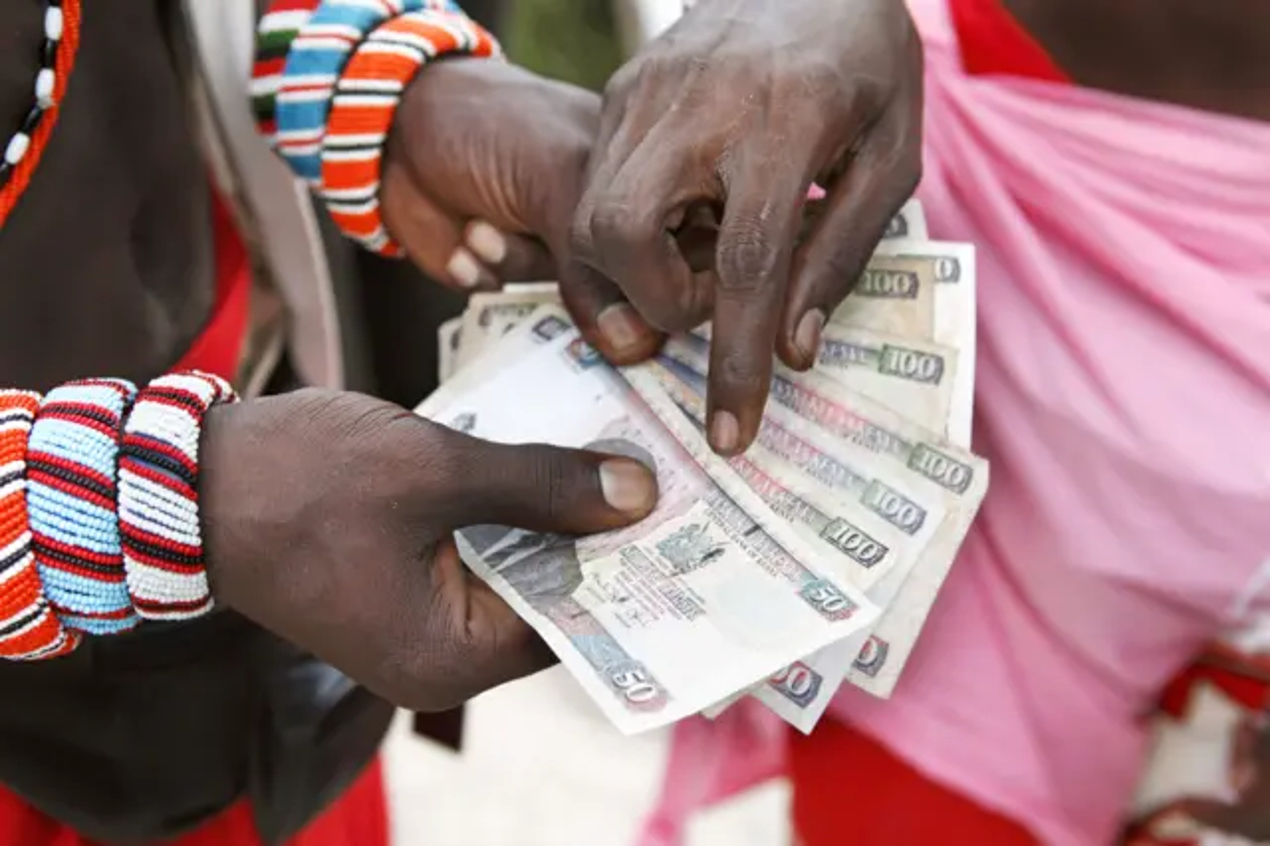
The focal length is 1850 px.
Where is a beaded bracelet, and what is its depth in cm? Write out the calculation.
Pixel: (80, 503)
Edge pixels: (76, 382), (84, 630)
Size in pixels = sqrt((84 - 76)^2 + (630 - 382)^2) = 248 px
Actual size ≈ 6.8 cm
Distance = focal length * actual size / size in pixels = 1850 * 6.8 / 248 = 50.7 cm
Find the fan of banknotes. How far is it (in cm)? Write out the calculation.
Pixel: (745, 521)
Edge pixels: (463, 549), (967, 449)
Size in pixels = sqrt((967 - 463)^2 + (549 - 449)^2) = 514 px
Actual size ≈ 16.9 cm
Distance = focal length * actual size / size in pixels = 1850 * 16.9 / 514 = 60.8 cm
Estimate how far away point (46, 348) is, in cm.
57.4
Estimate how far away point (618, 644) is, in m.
0.58
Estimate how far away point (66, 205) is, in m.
0.57
